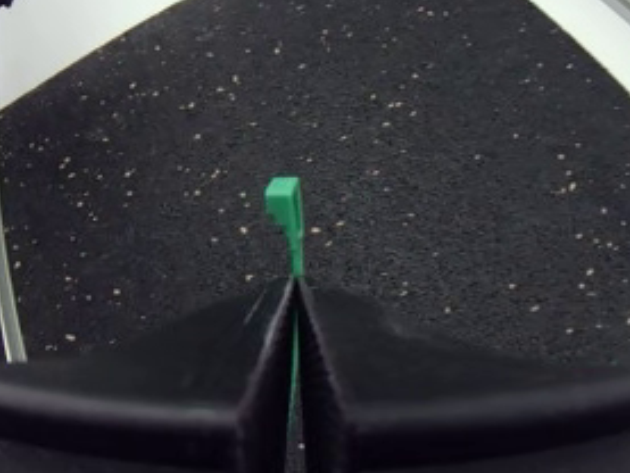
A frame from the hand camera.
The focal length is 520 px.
Work out whether the surface at (71, 374) or the surface at (399, 278) is the more distant one. Return JSON.

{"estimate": "surface at (399, 278)"}

What is the distance between the camera and the surface at (349, 133), in centimetres? Round it. Return JSON.

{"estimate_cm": 43}

Depth reading at the surface at (521, 144), in centimetres? Round it. Return JSON.

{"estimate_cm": 40}

How far away from the viewer does the surface at (494, 126) sit, in centimetres? Round it. Return JSON.

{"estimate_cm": 41}

Camera-to-surface at (160, 219) range, in centimetres? Round it. Return JSON.

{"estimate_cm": 44}

